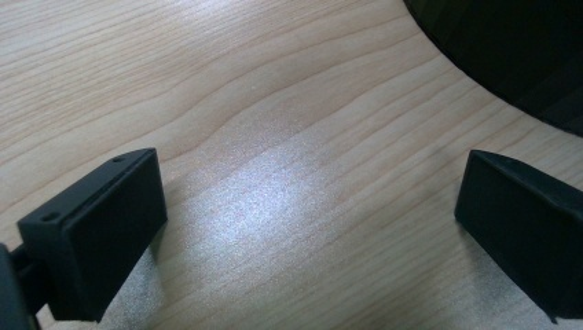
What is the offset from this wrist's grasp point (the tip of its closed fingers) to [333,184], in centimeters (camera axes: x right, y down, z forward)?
(0.4, 0.5, -1.1)

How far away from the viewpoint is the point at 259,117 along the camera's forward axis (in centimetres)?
11.0

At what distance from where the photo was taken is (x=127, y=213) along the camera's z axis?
0.223 feet

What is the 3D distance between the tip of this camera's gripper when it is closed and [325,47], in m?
0.05

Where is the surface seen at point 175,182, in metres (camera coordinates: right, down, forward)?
(-0.039, 0.006, 0.100)

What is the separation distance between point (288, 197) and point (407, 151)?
4.6 cm

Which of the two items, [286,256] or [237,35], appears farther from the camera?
[237,35]

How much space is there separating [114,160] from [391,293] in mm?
85

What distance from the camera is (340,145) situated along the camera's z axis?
0.349 ft

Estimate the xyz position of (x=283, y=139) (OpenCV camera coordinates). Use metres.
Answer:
(-0.003, -0.009, 0.107)

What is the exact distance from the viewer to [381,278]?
90mm

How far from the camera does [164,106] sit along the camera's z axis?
111 millimetres

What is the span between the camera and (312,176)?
0.10 metres

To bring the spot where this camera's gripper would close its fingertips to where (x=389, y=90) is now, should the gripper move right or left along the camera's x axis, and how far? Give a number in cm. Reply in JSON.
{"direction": "right", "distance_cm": 2.8}

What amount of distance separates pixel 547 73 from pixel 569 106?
0.61 inches

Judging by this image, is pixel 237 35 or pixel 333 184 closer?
pixel 333 184

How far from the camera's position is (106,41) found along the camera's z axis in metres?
0.12

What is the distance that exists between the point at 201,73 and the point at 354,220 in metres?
0.08

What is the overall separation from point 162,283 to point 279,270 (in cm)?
3.5

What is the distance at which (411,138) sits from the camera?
108 mm

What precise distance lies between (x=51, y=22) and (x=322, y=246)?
0.15 meters

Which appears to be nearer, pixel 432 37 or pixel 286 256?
pixel 286 256

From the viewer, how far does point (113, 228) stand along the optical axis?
0.208 feet

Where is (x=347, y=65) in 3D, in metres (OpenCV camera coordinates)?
(0.022, -0.040, 0.120)

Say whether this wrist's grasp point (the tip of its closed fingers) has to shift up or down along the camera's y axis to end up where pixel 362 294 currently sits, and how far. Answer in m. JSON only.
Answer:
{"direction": "down", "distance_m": 0.036}
